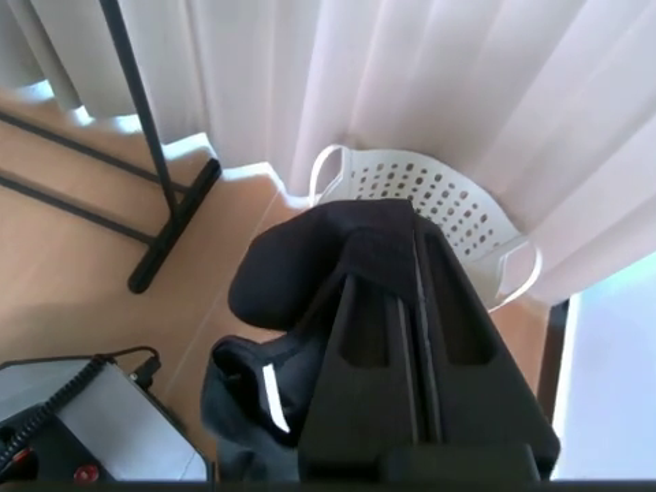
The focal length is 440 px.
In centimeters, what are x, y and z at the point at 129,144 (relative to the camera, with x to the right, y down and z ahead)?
(-54.3, -28.1, 128.1)

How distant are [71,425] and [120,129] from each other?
0.843 metres

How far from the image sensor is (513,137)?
0.809 meters

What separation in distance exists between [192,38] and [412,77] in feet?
1.590

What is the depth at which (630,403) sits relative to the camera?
0.784m

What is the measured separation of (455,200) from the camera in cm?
101.9

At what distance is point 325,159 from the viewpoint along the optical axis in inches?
34.03

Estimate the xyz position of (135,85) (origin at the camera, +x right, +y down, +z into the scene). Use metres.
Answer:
(-0.313, -0.264, 0.763)

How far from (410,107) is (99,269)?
812 mm

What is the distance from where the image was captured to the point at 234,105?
1.051 m

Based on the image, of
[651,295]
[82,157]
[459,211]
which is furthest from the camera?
[82,157]

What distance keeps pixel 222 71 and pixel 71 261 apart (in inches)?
22.70

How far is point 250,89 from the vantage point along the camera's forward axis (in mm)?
1022

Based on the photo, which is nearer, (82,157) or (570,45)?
(570,45)

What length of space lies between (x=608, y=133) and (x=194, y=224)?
37.59 inches

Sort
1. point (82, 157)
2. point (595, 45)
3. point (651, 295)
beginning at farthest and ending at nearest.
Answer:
point (82, 157) > point (651, 295) > point (595, 45)

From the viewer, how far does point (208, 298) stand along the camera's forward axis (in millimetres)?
1111

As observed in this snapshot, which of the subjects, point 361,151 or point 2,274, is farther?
point 2,274

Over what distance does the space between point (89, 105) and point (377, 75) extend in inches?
32.31

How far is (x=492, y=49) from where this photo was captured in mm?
691

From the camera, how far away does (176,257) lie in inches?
45.13

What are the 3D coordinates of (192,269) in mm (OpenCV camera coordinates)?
(-331, 59, 1138)

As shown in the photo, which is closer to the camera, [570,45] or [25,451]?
[570,45]
